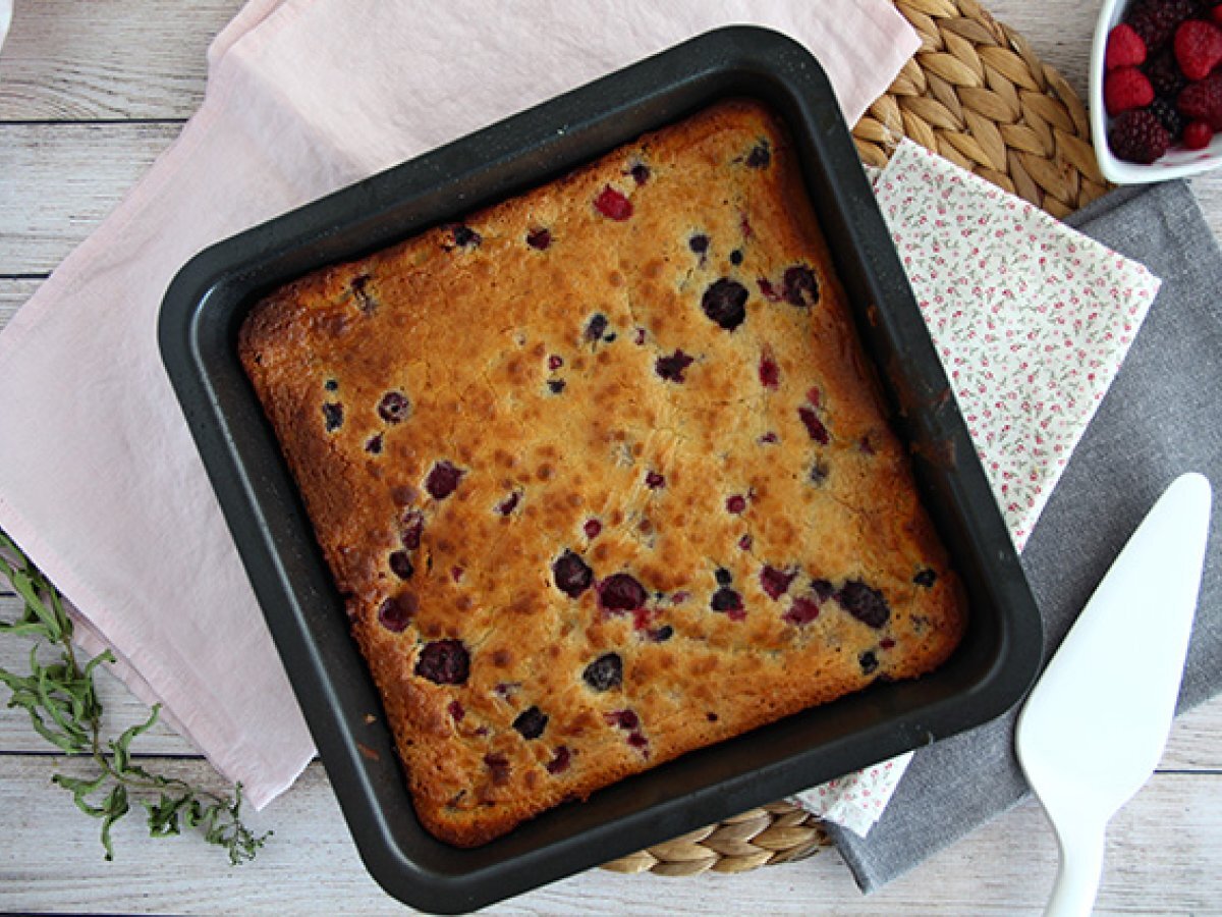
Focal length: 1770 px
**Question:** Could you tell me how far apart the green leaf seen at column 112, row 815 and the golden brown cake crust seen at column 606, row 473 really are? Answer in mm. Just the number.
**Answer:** 251

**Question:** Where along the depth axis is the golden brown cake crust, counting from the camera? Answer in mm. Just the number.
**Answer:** 620

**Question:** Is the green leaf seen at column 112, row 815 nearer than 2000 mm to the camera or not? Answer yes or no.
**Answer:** yes

